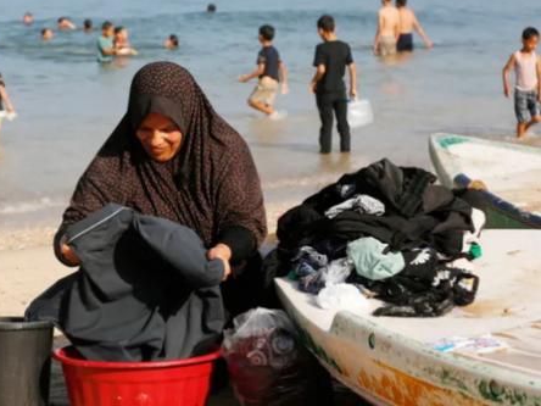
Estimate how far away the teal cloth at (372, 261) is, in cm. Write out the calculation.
Endpoints: (347, 243), (401, 271)
Actual span ≈ 23.3 cm
Apparent span = √((401 − 347)² + (271 − 243)²) = 61 px
Focal length ≈ 1250 px
Depth = focal length × actual span / apparent span = 1250 × 23.3 / 61 = 477.5 cm
